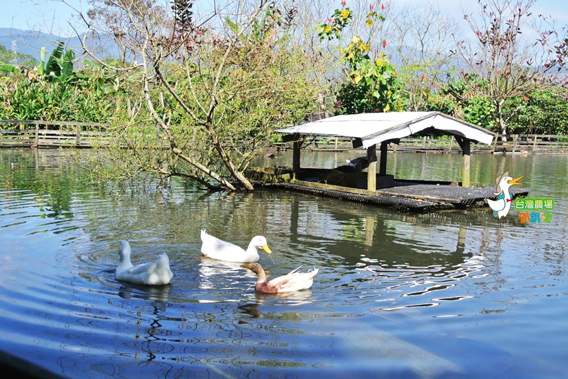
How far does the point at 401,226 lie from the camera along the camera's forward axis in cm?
1261

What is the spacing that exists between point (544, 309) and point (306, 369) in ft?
11.3

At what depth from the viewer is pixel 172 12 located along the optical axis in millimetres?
14109

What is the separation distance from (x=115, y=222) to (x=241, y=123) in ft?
20.2

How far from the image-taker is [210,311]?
22.1 ft

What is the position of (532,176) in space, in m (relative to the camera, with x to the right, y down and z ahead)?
(9.89, -0.51, 23.03)

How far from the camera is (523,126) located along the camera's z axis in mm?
42469

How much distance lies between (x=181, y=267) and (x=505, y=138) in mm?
35089

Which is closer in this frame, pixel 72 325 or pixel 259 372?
pixel 259 372

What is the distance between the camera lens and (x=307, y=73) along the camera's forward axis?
19062mm

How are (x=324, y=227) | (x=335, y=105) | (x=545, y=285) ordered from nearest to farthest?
(x=545, y=285) → (x=324, y=227) → (x=335, y=105)

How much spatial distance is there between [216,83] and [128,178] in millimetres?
4622

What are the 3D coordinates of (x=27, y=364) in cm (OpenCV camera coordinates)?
(-49, 34, 111)

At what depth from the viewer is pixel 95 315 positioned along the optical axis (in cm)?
647

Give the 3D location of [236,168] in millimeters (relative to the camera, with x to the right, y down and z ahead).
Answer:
(-1494, -646, 18078)

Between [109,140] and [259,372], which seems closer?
[259,372]

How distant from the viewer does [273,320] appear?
652 cm

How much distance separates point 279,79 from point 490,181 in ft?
31.9

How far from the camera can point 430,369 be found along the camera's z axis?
5.23 meters

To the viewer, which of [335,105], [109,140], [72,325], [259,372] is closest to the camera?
[259,372]

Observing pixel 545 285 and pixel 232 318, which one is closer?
pixel 232 318

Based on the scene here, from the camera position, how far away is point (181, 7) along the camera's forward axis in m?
13.8

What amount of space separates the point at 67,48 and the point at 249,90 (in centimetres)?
458
